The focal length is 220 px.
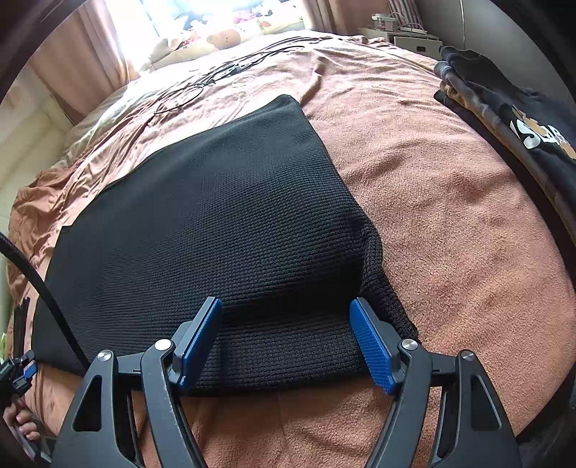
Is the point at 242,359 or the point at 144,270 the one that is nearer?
the point at 242,359

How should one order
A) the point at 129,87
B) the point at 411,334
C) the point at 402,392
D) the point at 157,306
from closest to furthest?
the point at 402,392 < the point at 411,334 < the point at 157,306 < the point at 129,87

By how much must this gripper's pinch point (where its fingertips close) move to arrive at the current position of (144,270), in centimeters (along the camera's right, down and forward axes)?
(-12.5, -1.5, 3.8)

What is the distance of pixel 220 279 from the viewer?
14.2 centimetres

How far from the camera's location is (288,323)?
0.413ft

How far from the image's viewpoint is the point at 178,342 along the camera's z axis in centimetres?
7.6

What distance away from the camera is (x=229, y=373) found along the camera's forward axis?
0.111 m

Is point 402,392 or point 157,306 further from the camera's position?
point 157,306

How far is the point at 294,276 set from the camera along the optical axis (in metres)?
0.128

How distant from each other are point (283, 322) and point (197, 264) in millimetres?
76

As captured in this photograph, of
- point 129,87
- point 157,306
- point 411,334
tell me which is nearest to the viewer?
point 411,334

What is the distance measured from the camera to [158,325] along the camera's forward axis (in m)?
0.136

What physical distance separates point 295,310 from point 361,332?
4.3cm

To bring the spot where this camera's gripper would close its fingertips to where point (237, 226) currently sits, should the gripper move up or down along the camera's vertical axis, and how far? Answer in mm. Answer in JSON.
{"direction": "up", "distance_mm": 50}

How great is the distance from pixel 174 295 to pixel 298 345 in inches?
3.74

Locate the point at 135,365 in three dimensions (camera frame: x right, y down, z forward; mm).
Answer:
(-56, 45, 60)

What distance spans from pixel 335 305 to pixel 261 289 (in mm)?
44

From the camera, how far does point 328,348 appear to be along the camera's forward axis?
0.366ft

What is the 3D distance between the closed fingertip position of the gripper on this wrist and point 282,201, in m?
0.073

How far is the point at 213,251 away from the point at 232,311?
0.048 meters

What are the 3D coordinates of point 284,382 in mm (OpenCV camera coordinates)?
(-1, 73, 104)

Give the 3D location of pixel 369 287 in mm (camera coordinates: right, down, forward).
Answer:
(45, 23, 116)

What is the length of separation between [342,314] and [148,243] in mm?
177

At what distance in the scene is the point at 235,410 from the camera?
11.7cm

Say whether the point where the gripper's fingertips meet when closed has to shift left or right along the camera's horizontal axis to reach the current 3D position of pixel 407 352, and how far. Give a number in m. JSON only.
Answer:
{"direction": "right", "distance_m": 0.042}

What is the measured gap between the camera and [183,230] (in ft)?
0.576

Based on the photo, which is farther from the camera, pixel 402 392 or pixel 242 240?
pixel 242 240
